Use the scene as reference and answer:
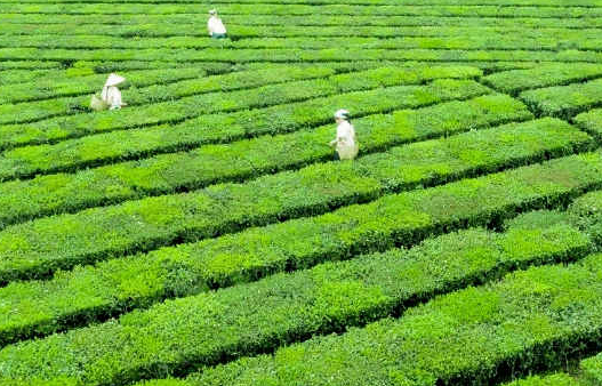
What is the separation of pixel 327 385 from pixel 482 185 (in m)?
6.48

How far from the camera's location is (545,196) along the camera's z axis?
45.0ft

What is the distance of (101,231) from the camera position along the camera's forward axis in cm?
1395

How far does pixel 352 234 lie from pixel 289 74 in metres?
10.5

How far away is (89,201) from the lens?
15405mm

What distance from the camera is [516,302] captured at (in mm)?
10575

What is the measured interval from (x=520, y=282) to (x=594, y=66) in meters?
12.7

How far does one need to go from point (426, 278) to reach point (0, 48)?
70.5ft

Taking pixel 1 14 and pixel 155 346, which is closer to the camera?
pixel 155 346

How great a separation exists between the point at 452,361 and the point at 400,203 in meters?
4.79

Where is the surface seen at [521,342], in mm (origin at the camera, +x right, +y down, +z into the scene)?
(3039, 2068, 9737)

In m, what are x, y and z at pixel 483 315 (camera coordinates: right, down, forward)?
(2.66, 1.80, 10.36)

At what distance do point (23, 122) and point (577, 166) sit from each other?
14.0 m

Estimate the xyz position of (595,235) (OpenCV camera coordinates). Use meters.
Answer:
(5.20, 0.77, 12.23)

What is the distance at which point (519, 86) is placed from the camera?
65.3ft

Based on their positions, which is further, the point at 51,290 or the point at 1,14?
the point at 1,14

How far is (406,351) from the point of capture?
981 cm

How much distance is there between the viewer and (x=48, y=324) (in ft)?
37.8

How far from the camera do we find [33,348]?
10825 millimetres

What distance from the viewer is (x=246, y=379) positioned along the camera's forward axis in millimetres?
9650

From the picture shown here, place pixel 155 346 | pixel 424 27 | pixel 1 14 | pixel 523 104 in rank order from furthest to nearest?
pixel 1 14 > pixel 424 27 > pixel 523 104 > pixel 155 346

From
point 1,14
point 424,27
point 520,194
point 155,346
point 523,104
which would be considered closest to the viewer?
point 155,346

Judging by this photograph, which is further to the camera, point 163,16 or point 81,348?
point 163,16
